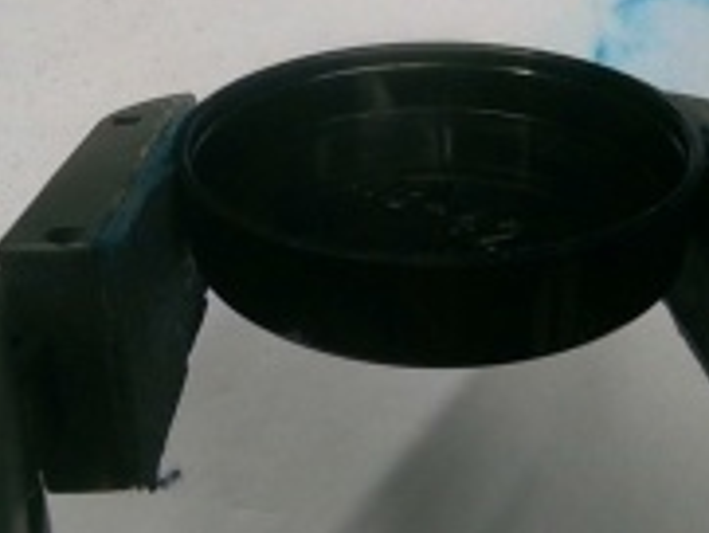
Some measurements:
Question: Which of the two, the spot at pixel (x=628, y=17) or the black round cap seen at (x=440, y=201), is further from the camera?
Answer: the spot at pixel (x=628, y=17)

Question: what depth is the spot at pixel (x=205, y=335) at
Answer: around 15.5 centimetres

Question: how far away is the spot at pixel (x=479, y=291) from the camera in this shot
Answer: around 6.5 centimetres

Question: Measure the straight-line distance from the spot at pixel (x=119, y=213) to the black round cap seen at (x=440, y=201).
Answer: around 3.8 centimetres

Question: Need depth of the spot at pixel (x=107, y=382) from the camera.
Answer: around 6.9 centimetres

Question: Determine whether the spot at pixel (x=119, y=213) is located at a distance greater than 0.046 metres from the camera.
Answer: yes

